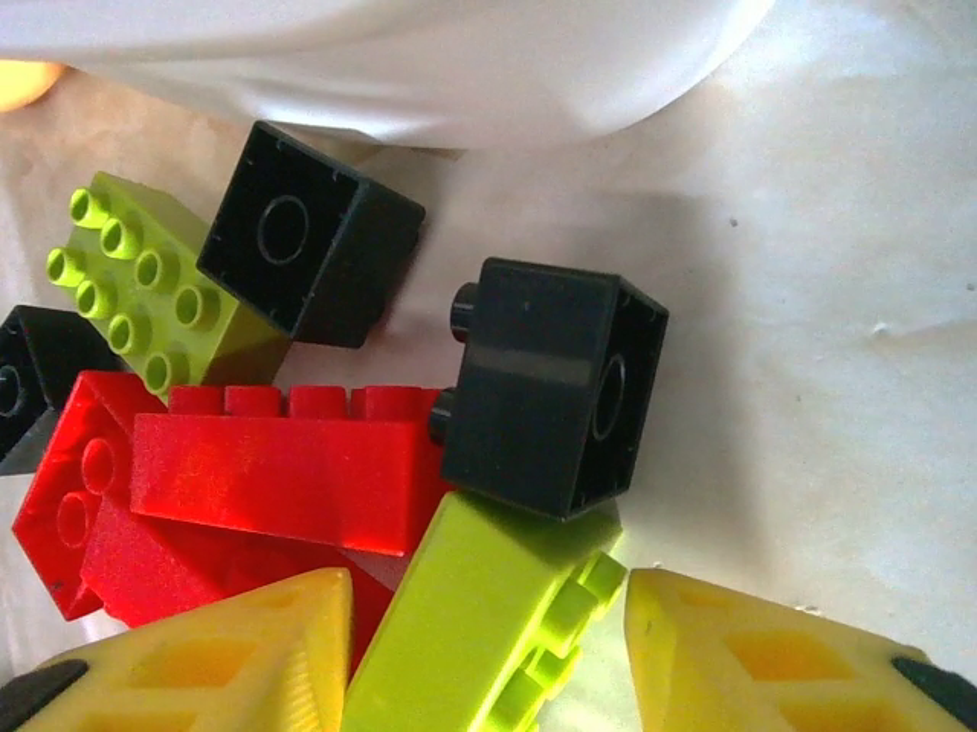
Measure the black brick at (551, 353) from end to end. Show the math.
True size ≈ 3.0 cm
Opposite edges: (519, 506), (570, 269)
Size in pixels = √((570 − 519)² + (506 − 269)²) = 242 px
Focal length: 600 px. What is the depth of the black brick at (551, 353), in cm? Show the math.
Depth = focal length × true size / size in pixels = 600 × 3.0 / 242 = 7.4 cm
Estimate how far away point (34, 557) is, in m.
0.141
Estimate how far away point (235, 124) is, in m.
0.150
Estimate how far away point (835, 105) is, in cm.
8.9
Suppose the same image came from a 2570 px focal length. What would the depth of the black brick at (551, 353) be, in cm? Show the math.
Depth = focal length × true size / size in pixels = 2570 × 3.0 / 242 = 31.9 cm
